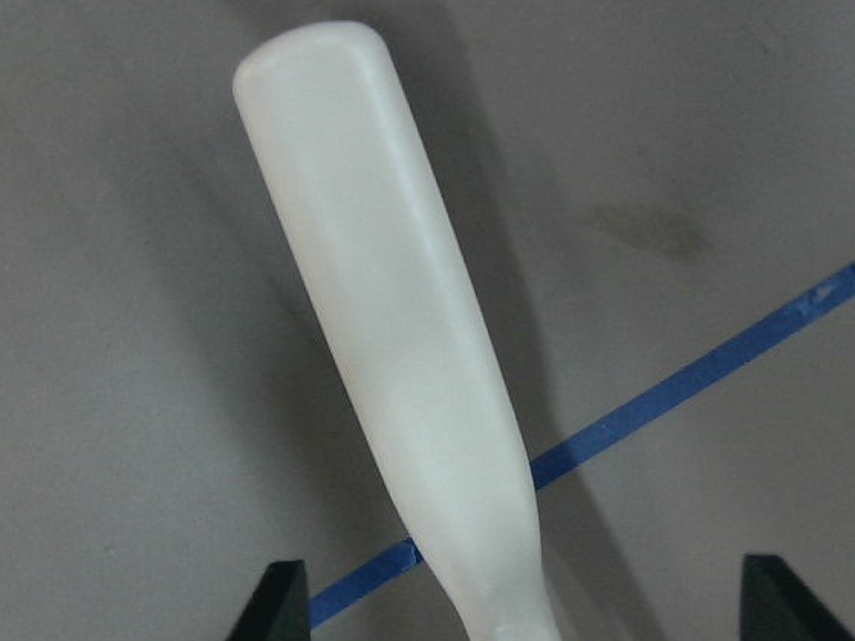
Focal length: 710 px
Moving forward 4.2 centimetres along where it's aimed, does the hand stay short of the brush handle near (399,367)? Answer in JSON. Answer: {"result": false}
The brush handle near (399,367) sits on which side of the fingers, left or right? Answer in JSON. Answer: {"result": "left"}
